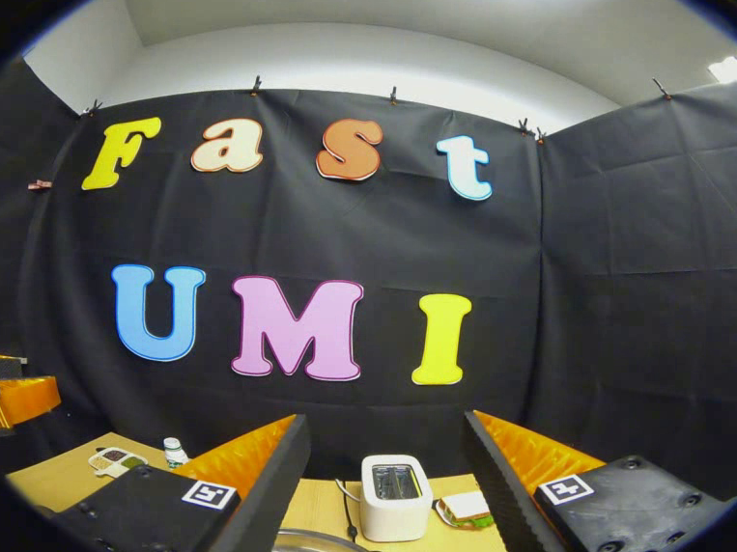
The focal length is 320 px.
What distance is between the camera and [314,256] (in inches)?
34.95

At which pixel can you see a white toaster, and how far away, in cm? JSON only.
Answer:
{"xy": [394, 496], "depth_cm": 43.3}

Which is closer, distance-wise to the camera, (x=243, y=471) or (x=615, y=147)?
(x=243, y=471)

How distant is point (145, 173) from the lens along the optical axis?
2.608 feet

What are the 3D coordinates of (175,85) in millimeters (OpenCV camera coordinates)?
(-915, -1005, 963)

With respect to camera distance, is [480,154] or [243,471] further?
[480,154]

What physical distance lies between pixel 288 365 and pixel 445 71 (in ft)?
5.658

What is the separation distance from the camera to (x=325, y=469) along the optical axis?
0.786m

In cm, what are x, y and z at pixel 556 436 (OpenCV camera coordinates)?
(60.2, 59.2, 74.0)

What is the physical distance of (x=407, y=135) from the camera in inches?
39.30

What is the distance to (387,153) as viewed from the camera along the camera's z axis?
97.5cm

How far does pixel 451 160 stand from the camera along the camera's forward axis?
997 mm

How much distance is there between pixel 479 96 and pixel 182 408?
1931 millimetres

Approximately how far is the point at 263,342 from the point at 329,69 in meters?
1.374

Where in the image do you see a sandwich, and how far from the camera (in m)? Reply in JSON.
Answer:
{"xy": [468, 507], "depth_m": 0.471}

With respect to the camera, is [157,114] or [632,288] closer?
[632,288]

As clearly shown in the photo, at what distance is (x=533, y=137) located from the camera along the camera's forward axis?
1098 mm

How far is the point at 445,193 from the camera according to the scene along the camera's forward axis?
0.978m

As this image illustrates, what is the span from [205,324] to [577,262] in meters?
1.184

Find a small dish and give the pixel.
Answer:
[113, 457]
